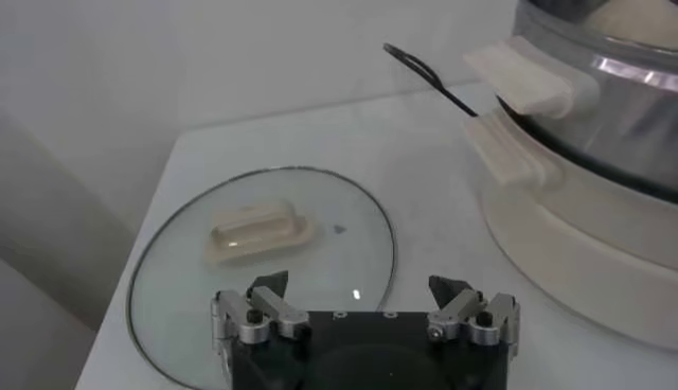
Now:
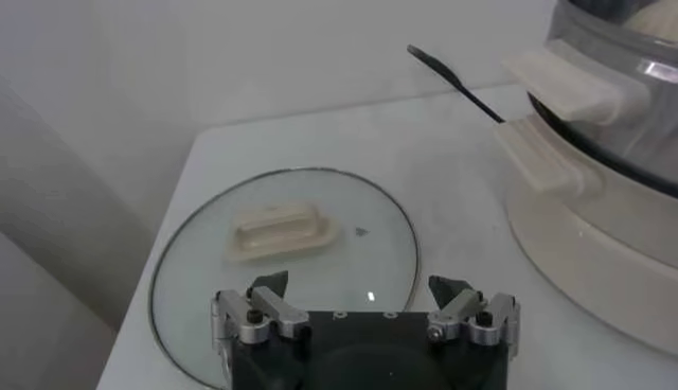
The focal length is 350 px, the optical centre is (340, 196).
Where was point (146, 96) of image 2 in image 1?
[123, 99]
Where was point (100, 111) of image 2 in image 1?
[75, 115]
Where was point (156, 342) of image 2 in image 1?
[134, 345]
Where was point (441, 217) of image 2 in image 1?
[417, 213]
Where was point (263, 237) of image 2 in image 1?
[240, 237]
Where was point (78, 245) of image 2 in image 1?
[58, 251]
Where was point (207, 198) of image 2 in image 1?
[186, 200]
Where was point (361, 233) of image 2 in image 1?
[339, 231]
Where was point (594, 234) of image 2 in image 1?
[559, 225]
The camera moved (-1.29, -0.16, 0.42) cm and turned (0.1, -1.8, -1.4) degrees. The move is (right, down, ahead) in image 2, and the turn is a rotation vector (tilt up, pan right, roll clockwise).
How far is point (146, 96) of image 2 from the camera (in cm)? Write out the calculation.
In image 1: (123, 99)
Lens distortion: small
With the camera's turn undone = (123, 99) rotated by (-0.1, 1.8, 1.4) degrees = (140, 96)
Disparity in x = 140 - 146 = -6 px, too small to triangulate
Depth ≈ 53.8 cm
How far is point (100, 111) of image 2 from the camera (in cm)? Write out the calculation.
In image 1: (75, 115)
Lens distortion: small
With the camera's turn undone = (75, 115) rotated by (-0.1, 1.8, 1.4) degrees = (94, 111)
Disparity in x = 94 - 100 = -6 px, too small to triangulate
Depth ≈ 54.3 cm
